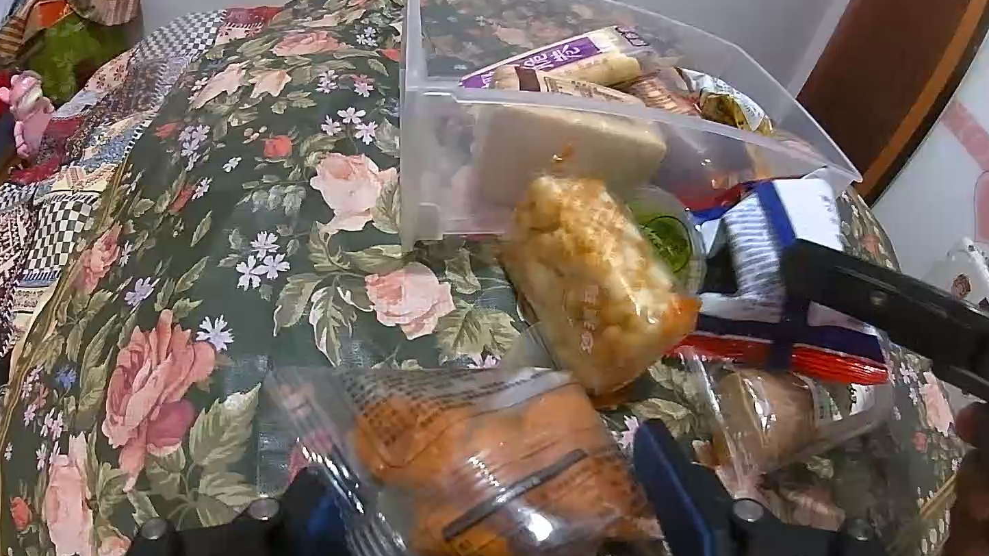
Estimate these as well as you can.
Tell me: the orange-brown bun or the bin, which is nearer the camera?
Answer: the orange-brown bun
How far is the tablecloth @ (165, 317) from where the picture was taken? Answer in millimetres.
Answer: 118 mm
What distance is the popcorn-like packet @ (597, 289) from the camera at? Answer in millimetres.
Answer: 126 mm
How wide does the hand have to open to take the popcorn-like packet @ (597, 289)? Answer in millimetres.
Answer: 48 mm
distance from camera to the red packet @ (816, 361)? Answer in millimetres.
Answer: 120 mm
